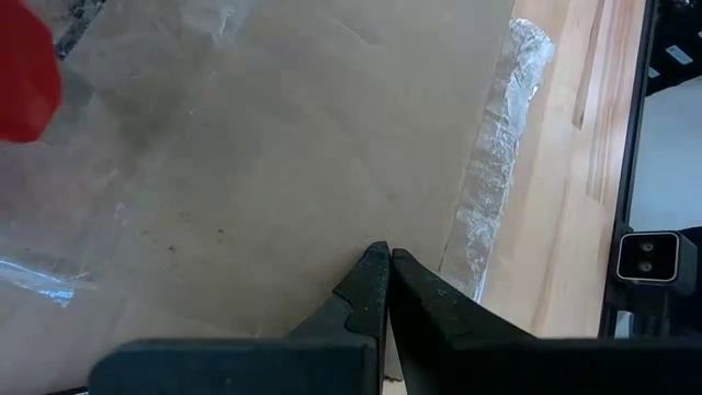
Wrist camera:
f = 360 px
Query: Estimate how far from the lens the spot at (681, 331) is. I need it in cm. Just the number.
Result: 27.9
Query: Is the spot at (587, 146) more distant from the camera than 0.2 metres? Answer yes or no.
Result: yes
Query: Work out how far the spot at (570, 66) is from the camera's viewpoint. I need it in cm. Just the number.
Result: 33.2
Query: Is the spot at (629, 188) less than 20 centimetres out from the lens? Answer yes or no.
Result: no
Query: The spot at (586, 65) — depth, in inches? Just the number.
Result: 13.4
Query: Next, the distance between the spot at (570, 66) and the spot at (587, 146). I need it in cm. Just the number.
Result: 7.8
